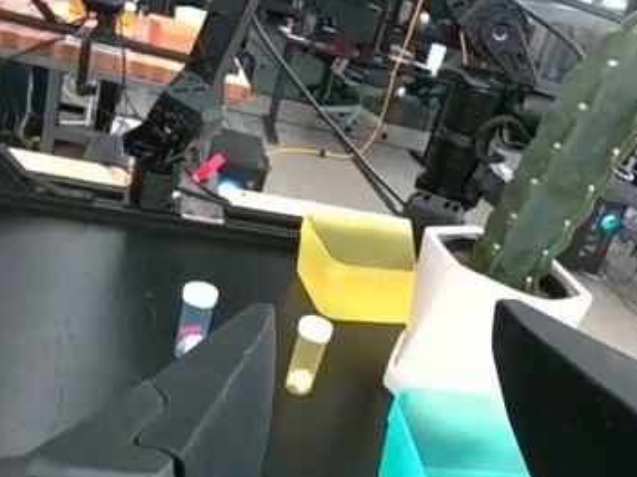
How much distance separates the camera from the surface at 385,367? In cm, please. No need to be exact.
54 centimetres
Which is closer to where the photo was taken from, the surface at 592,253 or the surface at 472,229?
the surface at 472,229
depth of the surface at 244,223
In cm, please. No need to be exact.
71 centimetres
